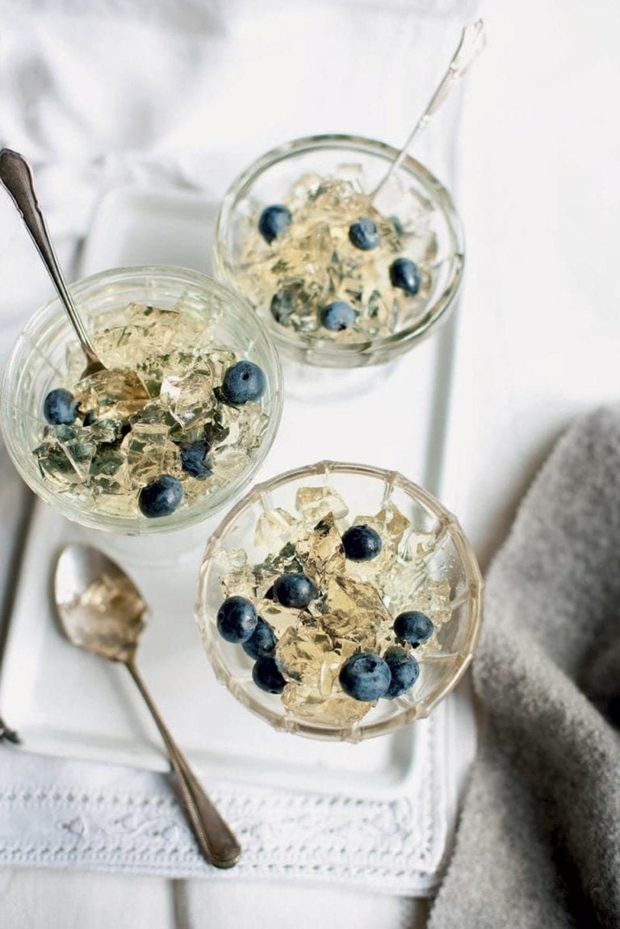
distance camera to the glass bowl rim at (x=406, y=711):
46cm.
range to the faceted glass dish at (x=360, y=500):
50cm.
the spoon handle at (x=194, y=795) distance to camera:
50cm.
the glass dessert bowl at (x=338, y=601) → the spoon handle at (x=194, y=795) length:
10cm.
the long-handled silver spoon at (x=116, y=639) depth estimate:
51cm.
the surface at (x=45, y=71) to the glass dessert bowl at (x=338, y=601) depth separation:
9cm.
